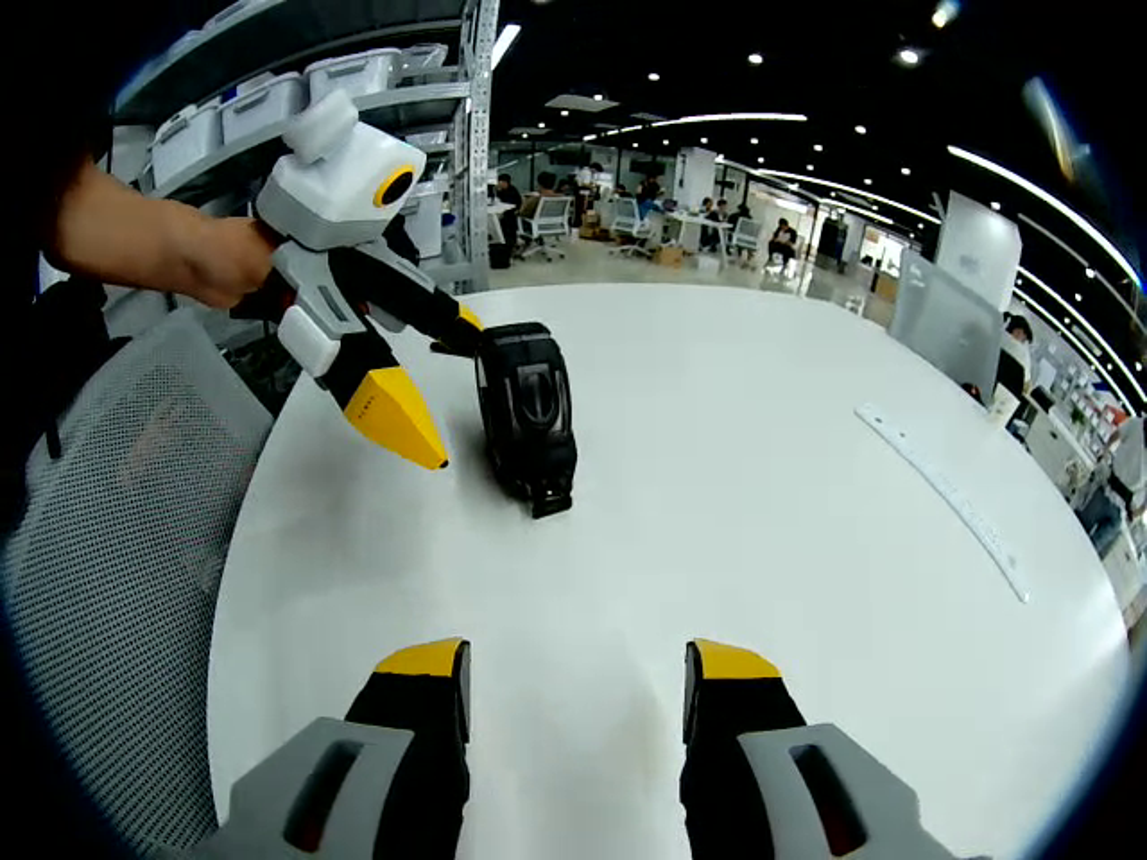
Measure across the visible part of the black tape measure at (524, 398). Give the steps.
Physical size ≈ 11.6 cm
Opposite edges: (514, 324), (541, 516)
Size in pixels = √((541 − 514)² + (516 − 324)²) = 194 px
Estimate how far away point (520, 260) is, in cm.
394.6
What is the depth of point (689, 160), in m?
4.274
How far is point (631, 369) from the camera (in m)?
0.358
